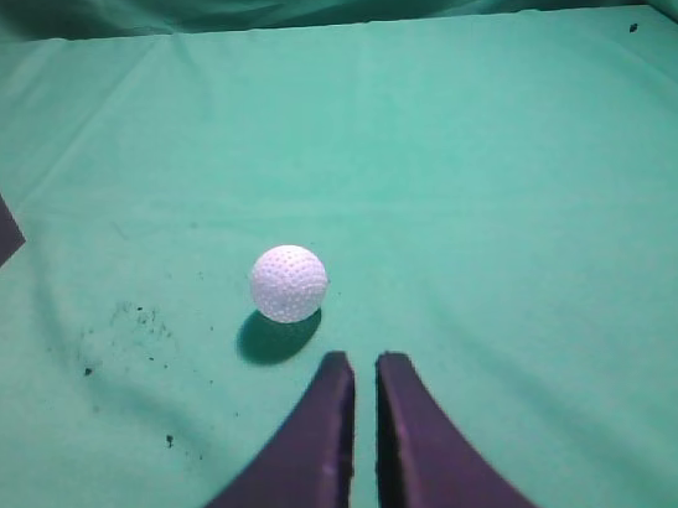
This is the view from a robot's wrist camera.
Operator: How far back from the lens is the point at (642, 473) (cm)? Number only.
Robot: 24.1
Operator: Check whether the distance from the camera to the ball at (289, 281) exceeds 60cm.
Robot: no
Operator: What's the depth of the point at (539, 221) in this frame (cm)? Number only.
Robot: 36.4
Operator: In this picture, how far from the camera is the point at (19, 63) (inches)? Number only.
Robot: 26.9
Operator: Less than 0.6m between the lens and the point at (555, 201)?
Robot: yes
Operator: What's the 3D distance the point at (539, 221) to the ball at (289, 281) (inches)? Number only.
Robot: 6.4
